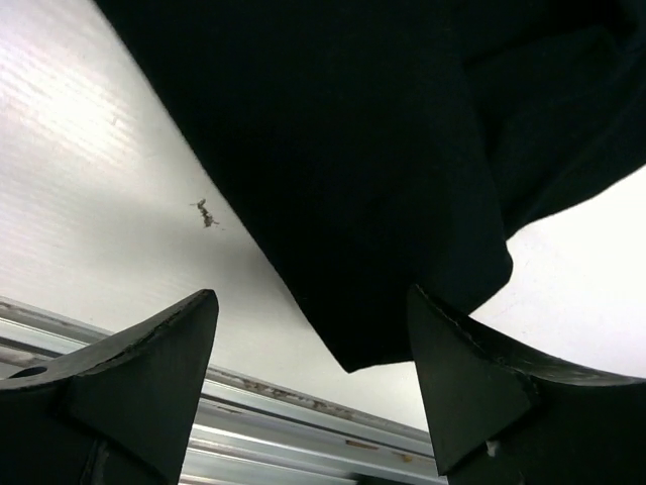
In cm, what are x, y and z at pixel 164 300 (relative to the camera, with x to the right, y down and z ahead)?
(-7.3, 2.5, 18.1)

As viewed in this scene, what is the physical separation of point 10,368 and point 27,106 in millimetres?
118

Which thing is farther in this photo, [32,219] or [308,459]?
[308,459]

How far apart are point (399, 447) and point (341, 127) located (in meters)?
0.231

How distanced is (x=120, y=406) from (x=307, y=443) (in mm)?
200

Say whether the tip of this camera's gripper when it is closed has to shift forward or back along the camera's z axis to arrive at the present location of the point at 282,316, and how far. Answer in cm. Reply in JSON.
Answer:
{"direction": "forward", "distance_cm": 5.3}

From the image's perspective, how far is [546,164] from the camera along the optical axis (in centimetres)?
18.8

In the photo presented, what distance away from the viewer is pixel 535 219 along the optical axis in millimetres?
210

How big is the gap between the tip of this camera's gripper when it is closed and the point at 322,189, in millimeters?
44

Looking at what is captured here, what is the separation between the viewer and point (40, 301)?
167mm

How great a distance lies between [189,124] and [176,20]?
34mm

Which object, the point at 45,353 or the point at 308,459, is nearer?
the point at 45,353

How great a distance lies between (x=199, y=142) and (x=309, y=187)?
45mm

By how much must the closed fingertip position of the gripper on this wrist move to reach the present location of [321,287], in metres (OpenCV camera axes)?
(0.004, 0.000, 0.038)

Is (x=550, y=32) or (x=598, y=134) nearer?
(x=550, y=32)

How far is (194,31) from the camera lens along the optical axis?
129 millimetres

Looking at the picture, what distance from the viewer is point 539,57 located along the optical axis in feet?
0.526

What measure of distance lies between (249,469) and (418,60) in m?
0.248

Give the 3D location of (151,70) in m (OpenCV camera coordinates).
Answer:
(-0.059, -0.060, 0.135)

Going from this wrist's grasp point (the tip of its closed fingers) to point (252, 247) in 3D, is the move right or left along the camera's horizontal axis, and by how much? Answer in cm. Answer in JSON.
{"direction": "left", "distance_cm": 2.7}

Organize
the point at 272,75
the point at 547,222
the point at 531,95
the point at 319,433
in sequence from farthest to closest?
the point at 319,433 > the point at 547,222 > the point at 531,95 > the point at 272,75

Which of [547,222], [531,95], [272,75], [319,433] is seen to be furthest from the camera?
[319,433]

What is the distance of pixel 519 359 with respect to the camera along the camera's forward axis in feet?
0.263

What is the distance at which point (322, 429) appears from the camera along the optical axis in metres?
0.251

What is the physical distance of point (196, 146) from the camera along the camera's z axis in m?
0.151

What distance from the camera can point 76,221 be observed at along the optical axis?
156mm

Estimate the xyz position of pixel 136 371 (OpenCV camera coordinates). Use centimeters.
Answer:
(-4.1, 2.7, 8.6)
